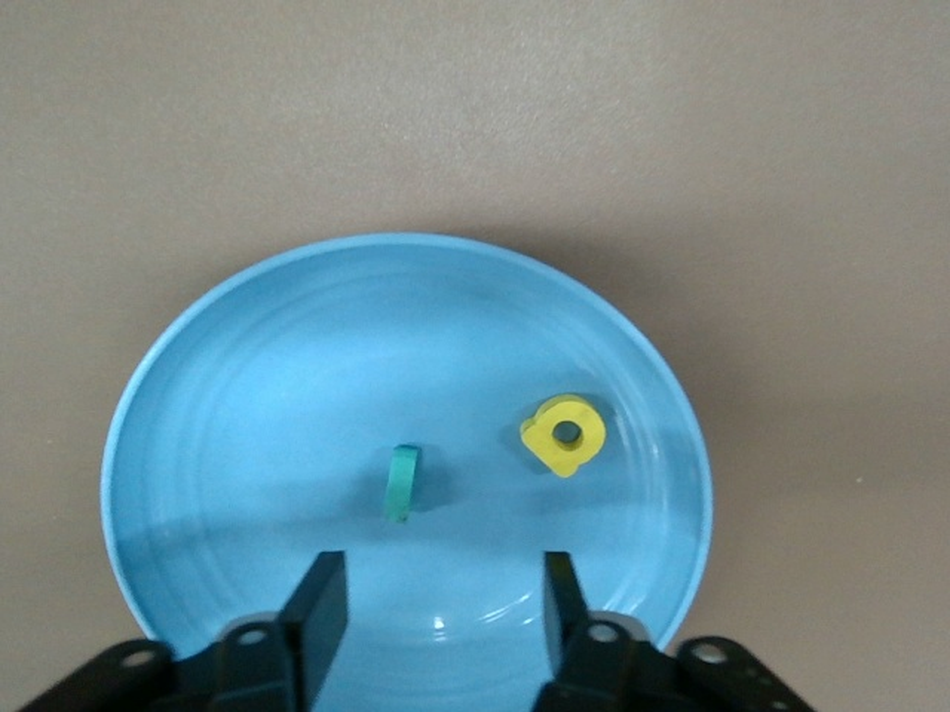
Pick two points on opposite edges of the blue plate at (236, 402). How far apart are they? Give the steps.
Real span ~ 19.0 cm
Opposite edges: (101, 473), (708, 473)
Apparent span = 708 - 101 = 607 px
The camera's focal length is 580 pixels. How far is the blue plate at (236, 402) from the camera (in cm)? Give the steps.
Distance from the camera = focal length * real span / apparent span = 580 * 19.0 / 607 = 18.2 cm
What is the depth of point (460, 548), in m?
0.212
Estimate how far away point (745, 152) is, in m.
0.179
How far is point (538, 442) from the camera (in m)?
0.193
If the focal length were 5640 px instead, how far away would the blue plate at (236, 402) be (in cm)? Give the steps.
Distance from the camera = focal length * real span / apparent span = 5640 * 19.0 / 607 = 176.5 cm
